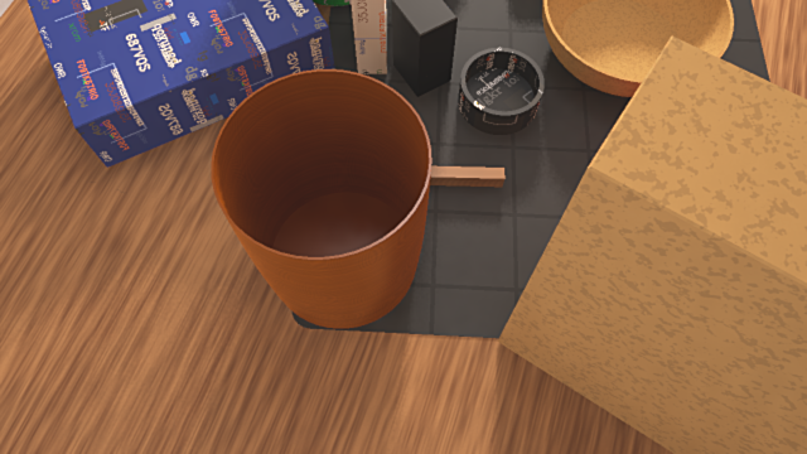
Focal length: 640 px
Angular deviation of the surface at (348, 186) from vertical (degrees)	6°
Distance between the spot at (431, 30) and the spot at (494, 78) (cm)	8.0 centimetres
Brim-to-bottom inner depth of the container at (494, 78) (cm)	2.0 centimetres
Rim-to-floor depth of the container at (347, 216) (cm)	12.7 centimetres
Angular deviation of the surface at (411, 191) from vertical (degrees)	2°
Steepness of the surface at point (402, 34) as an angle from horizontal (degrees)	90°
